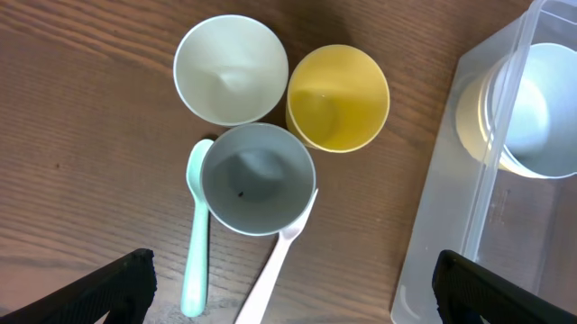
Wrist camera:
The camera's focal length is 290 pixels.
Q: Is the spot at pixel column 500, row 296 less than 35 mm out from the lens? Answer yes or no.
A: No.
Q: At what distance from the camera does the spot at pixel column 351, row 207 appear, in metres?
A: It's roughly 0.293 m from the lens.
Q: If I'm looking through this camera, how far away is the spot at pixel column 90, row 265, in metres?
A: That's 0.256 m.
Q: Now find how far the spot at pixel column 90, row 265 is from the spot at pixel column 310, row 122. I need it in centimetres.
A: approx 23.8 cm
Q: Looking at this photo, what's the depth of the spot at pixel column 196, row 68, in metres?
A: Depth: 0.225 m.
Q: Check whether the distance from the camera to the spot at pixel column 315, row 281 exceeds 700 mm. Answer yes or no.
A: No.
